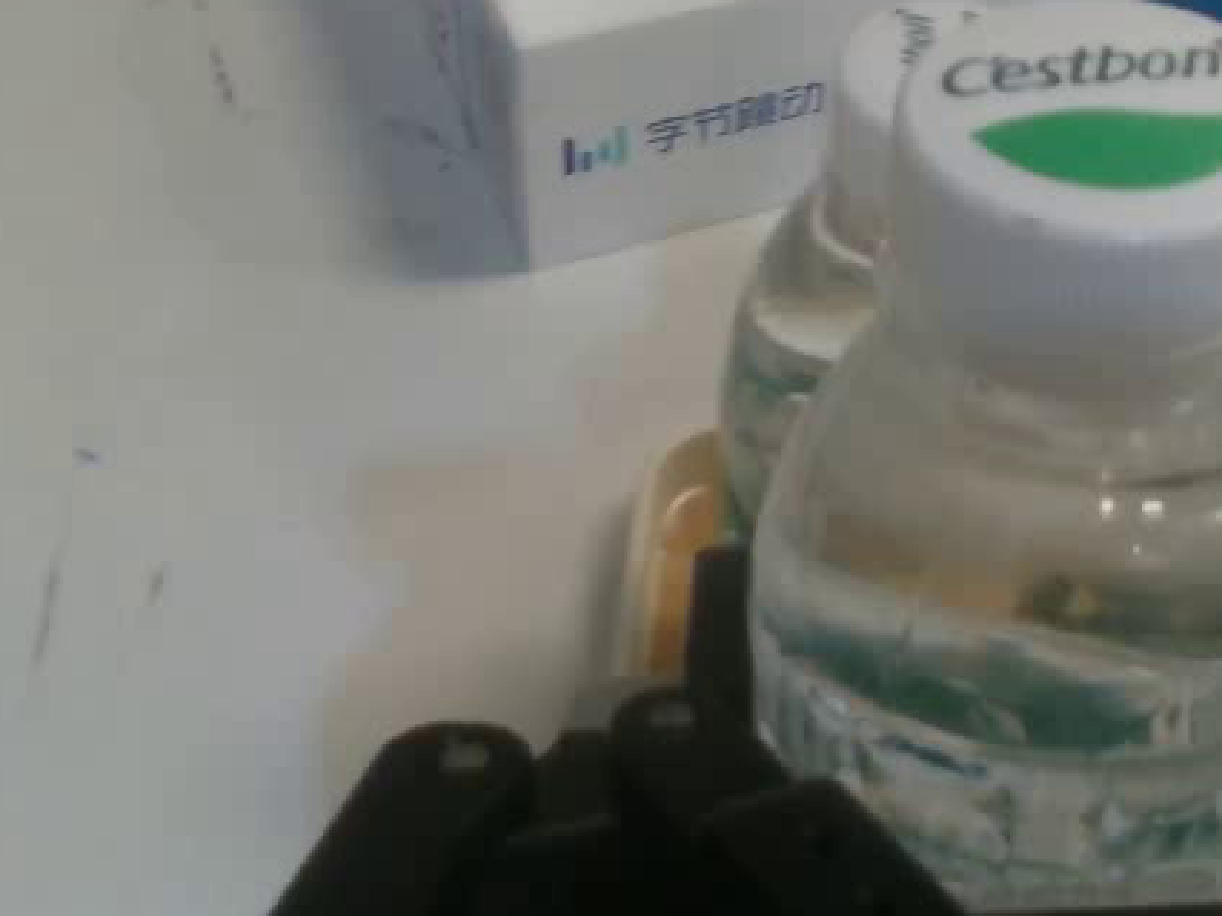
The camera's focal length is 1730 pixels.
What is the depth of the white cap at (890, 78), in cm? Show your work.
True span ≈ 3.2 cm
Opposite edges: (839, 198), (924, 0)
Span in pixels = √((924 − 839)² + (198 − 0)²) = 215 px
Depth = focal length × true span / span in pixels = 1730 × 3.2 / 215 = 25.7 cm
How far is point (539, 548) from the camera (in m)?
0.42
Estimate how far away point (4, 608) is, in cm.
40.4
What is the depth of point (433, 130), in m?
0.51
